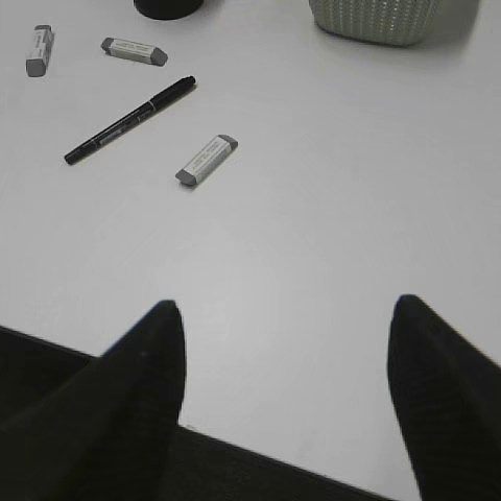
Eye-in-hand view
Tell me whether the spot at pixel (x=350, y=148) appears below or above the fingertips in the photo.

above

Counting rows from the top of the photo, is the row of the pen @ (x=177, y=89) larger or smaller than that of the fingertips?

smaller

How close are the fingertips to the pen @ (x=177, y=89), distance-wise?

40.0 cm

